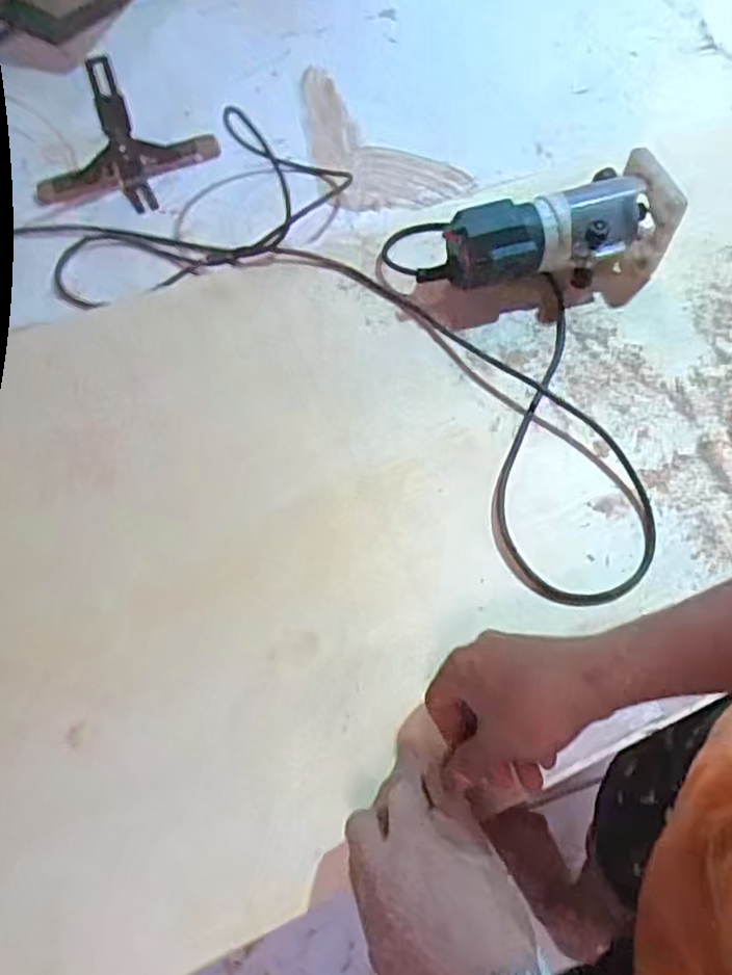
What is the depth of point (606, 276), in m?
0.605
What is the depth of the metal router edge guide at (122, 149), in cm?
70.1
